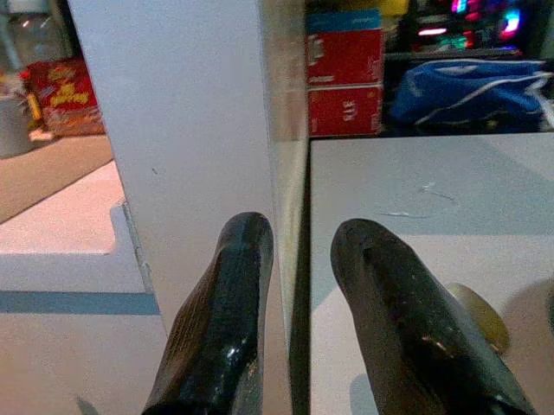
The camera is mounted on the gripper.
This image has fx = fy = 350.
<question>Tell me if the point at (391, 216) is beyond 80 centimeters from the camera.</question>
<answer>no</answer>
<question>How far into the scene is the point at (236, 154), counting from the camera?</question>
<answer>18.4 centimeters</answer>
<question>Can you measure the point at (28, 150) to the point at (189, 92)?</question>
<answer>48.8 centimeters</answer>
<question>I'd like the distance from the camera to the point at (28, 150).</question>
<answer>52.6 centimeters</answer>
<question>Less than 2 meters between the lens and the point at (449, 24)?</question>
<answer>yes</answer>
